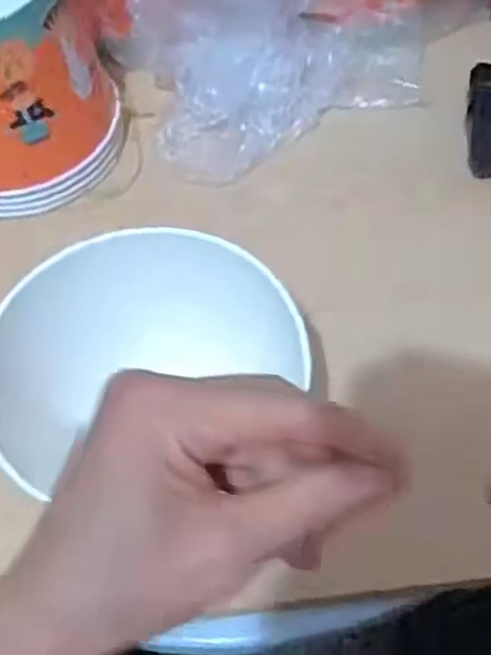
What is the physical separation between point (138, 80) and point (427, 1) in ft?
0.88

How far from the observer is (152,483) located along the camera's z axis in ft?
0.78

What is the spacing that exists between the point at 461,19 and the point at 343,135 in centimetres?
16.4

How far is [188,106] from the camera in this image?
24.52 inches

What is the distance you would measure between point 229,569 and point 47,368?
183 mm

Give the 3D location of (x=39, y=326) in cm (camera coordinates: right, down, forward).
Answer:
(-10.7, -0.1, 40.2)

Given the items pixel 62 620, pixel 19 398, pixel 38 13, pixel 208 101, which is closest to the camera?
pixel 62 620

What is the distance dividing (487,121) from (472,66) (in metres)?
0.06

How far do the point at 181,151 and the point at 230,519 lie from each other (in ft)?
1.42

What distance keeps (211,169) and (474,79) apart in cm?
23.1

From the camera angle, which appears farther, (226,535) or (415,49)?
(415,49)

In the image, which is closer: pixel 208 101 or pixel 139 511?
pixel 139 511

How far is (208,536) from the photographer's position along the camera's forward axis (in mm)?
243

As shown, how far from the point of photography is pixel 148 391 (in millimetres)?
256

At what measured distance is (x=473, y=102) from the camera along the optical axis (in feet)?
2.07

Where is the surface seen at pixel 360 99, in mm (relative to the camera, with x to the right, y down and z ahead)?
(97, -193, 652)

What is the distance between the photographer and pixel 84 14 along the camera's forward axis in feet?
2.08

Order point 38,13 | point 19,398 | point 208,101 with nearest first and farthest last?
point 19,398
point 38,13
point 208,101

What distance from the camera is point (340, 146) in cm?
62.2

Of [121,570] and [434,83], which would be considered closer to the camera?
[121,570]

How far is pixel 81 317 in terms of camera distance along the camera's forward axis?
41.0cm

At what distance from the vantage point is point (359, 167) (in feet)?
2.04

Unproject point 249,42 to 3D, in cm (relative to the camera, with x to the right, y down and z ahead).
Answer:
(0.3, -23.3, 62.9)
